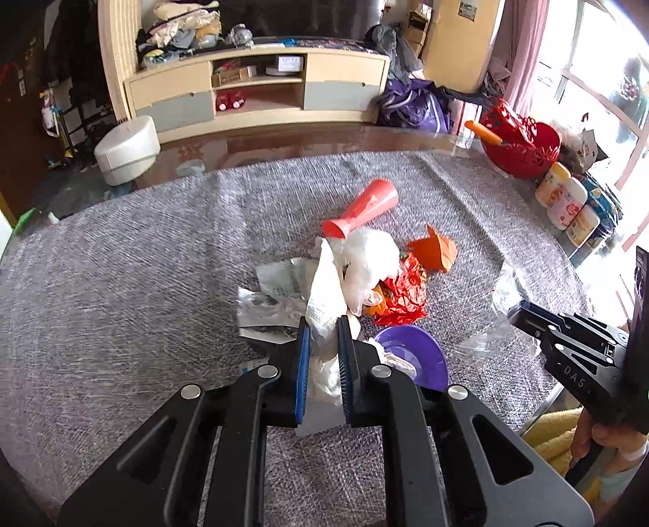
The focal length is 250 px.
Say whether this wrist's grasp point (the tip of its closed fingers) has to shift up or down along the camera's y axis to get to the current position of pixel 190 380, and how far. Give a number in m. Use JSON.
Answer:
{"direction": "down", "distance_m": 0.053}

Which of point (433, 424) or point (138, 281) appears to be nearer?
point (433, 424)

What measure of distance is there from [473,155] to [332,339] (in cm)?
52.0

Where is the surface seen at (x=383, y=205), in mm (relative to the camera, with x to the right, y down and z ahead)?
(60, -57, 249)

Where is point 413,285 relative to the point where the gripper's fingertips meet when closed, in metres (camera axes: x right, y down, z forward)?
(0.066, -0.016, 0.047)

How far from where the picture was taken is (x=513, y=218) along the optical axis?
0.316 m

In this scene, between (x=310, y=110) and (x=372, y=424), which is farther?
(x=310, y=110)

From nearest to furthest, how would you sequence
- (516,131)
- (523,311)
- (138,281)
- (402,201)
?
(523,311) < (138,281) < (402,201) < (516,131)

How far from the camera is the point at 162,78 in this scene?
80.9 centimetres

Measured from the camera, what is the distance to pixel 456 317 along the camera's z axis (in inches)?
8.06

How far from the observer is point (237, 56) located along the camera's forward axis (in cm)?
95.4

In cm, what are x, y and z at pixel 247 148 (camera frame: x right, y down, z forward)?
(-12.3, -17.8, 35.3)

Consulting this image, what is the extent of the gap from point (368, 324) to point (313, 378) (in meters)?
0.065

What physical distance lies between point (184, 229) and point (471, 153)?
0.548 meters

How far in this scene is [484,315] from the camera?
8.15 inches

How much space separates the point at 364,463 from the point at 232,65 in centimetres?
157.4

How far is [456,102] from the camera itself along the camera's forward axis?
4.041 ft

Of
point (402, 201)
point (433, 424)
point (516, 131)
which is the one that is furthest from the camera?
point (516, 131)

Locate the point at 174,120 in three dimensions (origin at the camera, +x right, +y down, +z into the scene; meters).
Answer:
(-0.830, -0.775, 1.028)

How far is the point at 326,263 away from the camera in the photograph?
5.36 inches

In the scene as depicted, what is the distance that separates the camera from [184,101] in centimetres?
97.0

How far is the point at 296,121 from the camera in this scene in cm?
129.2

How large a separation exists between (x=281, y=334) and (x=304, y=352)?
2.25 inches

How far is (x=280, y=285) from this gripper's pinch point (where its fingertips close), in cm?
6.3

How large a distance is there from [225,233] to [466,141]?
561 millimetres

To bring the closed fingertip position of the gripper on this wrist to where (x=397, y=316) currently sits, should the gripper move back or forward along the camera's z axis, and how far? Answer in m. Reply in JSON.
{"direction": "forward", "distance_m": 0.039}

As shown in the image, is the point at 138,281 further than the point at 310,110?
No
